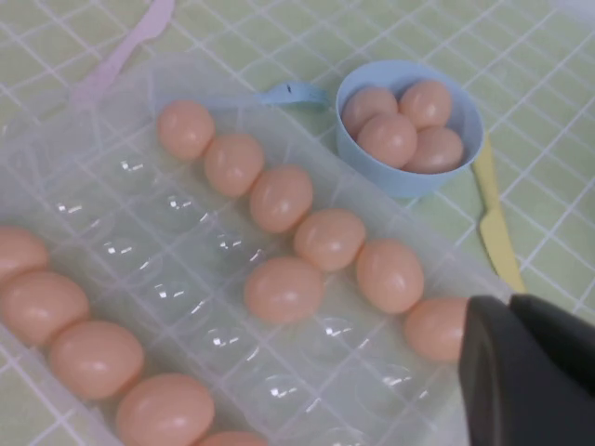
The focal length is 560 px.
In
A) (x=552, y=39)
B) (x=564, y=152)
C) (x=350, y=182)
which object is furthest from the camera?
(x=552, y=39)

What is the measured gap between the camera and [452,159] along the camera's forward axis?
43.0cm

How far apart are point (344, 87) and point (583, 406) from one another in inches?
16.17

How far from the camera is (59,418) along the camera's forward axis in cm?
32.1

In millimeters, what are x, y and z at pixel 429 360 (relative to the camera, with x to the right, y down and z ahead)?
(94, 89, 380)

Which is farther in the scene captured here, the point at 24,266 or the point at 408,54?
the point at 408,54

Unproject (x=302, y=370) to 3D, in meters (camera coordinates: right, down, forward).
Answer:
(0.008, 0.092, 0.364)

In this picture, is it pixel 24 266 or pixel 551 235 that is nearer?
pixel 24 266

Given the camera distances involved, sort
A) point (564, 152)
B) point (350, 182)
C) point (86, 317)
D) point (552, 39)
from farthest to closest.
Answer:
point (552, 39), point (564, 152), point (350, 182), point (86, 317)

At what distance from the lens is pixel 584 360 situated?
0.285 feet

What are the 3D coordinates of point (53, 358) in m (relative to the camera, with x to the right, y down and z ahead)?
(-0.130, 0.071, 0.311)

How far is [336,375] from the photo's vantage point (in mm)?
365

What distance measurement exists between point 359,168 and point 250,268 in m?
0.117

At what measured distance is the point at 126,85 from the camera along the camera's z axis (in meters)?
0.434

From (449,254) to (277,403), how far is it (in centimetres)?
15.9

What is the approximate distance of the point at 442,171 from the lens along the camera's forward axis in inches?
16.80

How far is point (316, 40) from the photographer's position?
1.798 feet

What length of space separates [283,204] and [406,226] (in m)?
0.100

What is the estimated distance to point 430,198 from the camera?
460 millimetres

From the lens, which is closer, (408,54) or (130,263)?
(130,263)

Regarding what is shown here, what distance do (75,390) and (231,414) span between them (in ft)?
0.298

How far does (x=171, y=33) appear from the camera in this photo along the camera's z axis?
0.523 m

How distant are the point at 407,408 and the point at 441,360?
38mm
